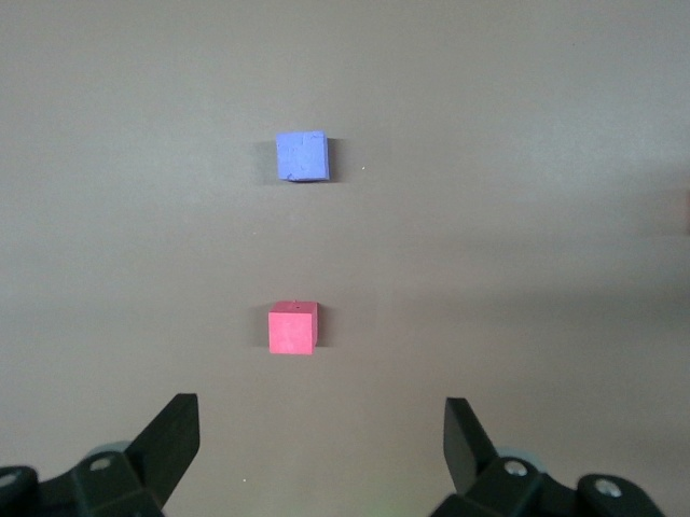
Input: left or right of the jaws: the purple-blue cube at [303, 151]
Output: Left.
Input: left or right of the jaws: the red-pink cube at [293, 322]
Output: Left.
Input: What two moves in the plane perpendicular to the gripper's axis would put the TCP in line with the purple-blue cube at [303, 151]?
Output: 4.8 cm to the left / 17.2 cm up.
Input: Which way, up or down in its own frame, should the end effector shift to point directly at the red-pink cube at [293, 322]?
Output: Down.
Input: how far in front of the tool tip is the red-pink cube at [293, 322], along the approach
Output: 40.4 cm.
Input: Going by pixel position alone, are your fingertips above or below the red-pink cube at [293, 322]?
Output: Below.
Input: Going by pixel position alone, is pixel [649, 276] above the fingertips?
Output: Yes.
